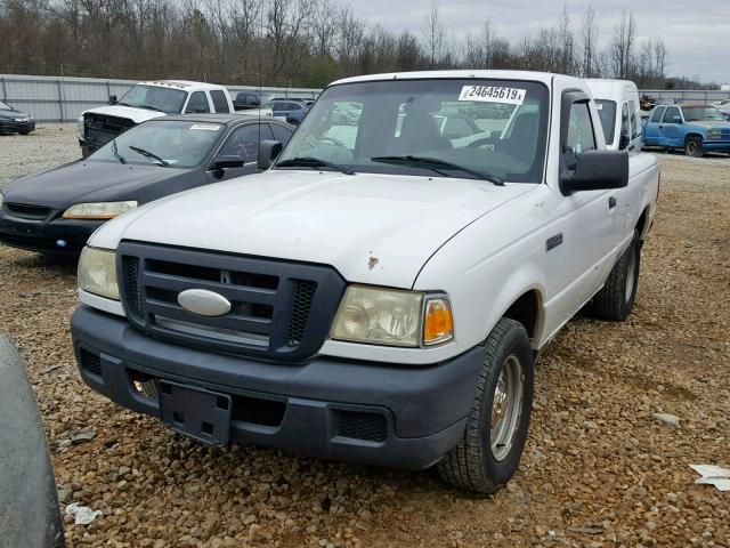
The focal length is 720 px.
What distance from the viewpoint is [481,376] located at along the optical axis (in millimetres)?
2773

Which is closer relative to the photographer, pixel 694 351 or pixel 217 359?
pixel 217 359

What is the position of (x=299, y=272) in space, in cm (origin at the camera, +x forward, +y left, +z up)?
(256, 23, 1)

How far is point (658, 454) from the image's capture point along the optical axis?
3572 mm

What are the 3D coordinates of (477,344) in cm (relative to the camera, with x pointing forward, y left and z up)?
(272, -43, -27)

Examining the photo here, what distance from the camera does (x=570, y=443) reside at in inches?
145

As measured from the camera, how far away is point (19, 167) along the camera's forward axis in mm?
15516

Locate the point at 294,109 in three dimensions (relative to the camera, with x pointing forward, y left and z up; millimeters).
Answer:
(26438, 2589, 6083)

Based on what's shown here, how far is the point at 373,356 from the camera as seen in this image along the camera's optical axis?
251 cm

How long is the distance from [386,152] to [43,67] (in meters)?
47.4

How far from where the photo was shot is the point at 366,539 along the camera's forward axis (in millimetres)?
2834

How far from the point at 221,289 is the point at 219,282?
4 cm

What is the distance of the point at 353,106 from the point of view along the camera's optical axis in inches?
169

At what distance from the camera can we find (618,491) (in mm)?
3219

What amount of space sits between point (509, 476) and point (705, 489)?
0.91 metres

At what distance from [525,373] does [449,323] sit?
0.82 m

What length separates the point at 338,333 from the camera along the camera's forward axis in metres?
2.55

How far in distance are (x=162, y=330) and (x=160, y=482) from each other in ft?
2.80

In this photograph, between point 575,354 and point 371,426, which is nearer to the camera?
point 371,426

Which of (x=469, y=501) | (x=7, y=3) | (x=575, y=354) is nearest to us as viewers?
(x=469, y=501)

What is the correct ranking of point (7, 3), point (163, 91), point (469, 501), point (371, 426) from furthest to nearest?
point (7, 3), point (163, 91), point (469, 501), point (371, 426)

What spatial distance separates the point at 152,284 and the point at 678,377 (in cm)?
347

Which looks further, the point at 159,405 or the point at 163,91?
the point at 163,91
